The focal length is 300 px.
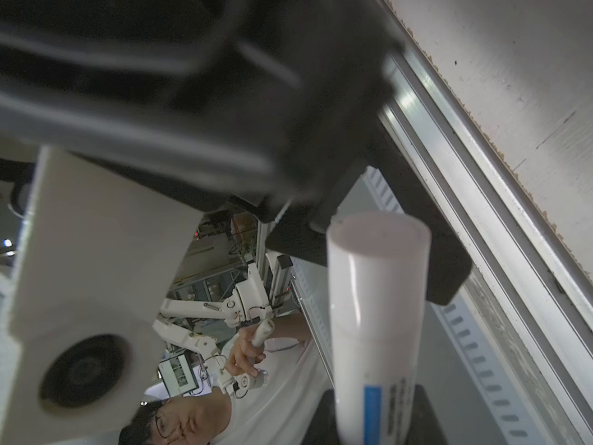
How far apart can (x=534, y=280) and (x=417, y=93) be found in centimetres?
14.9

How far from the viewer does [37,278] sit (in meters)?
0.094

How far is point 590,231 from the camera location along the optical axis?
0.131m

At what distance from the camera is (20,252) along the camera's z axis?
9.1 centimetres

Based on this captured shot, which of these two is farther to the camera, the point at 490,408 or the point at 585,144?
the point at 490,408

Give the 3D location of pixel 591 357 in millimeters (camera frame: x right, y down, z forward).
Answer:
(167, 72, 141)

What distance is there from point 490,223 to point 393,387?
17.0cm

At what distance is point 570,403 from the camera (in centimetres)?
15.8

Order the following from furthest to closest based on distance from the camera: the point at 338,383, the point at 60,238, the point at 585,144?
the point at 585,144
the point at 60,238
the point at 338,383

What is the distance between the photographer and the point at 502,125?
0.163m

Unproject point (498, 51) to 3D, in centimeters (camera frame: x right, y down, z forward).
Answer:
(11.7, -9.3, 15.6)

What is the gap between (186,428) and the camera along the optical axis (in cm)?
80.3

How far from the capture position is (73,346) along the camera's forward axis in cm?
10.3

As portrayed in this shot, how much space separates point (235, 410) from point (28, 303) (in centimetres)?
86.4

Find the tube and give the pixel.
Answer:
(375, 355)

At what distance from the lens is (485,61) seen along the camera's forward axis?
0.541ft

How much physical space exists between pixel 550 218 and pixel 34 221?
0.216 meters

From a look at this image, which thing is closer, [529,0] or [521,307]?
[529,0]
